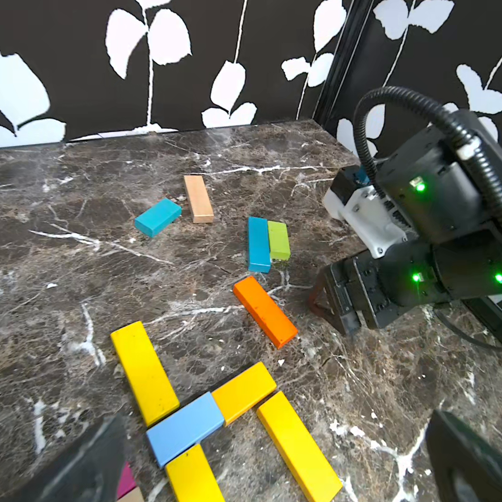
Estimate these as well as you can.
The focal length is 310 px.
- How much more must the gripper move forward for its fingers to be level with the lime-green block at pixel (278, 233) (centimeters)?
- 36.7 centimeters
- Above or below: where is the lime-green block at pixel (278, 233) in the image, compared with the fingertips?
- Above
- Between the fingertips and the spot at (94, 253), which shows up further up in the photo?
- The spot at (94, 253)
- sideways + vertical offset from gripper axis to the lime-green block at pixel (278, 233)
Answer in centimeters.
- Right by 0.9 centimeters, then down by 10.4 centimeters
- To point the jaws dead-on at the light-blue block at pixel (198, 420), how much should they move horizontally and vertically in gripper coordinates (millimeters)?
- Left by 65 millimeters, then down by 162 millimeters
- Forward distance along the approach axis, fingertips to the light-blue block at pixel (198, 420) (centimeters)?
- 11.9 centimeters
